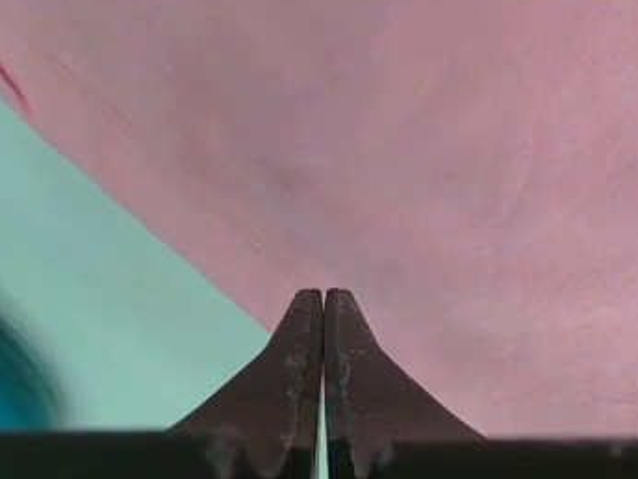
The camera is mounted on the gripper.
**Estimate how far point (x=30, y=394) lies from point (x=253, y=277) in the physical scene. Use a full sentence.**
Taking depth into account, point (x=253, y=277) and point (x=30, y=394) are 0.14 metres apart.

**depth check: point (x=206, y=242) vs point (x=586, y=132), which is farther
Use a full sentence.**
Looking at point (x=206, y=242) and point (x=586, y=132), the one further back is point (x=206, y=242).

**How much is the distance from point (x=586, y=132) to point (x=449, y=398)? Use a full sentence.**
The vector from point (x=586, y=132) to point (x=449, y=398) has a length of 0.09 metres.

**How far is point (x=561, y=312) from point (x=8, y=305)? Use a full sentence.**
Point (x=561, y=312) and point (x=8, y=305) sit about 0.20 metres from each other.

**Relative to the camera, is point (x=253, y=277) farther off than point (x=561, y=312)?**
Yes

